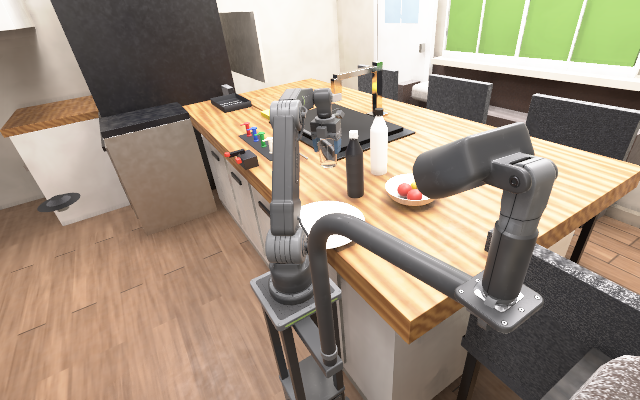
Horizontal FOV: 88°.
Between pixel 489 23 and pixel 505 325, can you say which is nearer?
pixel 505 325

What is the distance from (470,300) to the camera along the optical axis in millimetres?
322

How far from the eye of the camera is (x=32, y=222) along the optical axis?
311.5cm

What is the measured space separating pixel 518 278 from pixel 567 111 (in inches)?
79.84

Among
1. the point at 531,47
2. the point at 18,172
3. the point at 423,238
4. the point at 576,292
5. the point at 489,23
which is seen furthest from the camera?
the point at 18,172

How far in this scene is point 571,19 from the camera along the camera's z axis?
221.8 cm

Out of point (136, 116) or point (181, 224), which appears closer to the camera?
point (136, 116)

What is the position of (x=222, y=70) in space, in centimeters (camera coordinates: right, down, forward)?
(-85.8, -113.9, 294.0)

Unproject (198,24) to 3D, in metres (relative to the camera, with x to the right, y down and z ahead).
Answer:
(-0.982, -1.419, 2.702)

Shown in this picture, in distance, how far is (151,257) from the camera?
251.6 cm

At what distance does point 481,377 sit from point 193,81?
9.516ft

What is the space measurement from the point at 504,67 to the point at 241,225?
7.867 feet

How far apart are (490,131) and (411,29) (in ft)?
11.748

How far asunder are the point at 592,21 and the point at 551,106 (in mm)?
773

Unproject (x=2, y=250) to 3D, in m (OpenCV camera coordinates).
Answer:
(-2.628, 0.418, 2.766)

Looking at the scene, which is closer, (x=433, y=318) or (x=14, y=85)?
(x=433, y=318)

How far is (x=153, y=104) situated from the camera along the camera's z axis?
276.7 cm

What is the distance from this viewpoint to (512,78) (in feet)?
8.983

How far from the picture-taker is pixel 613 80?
2.065 metres

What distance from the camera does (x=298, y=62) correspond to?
440.0 cm

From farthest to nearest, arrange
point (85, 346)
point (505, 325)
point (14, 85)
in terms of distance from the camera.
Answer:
1. point (14, 85)
2. point (85, 346)
3. point (505, 325)

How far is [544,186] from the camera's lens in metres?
0.249

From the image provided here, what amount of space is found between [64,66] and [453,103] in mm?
3556
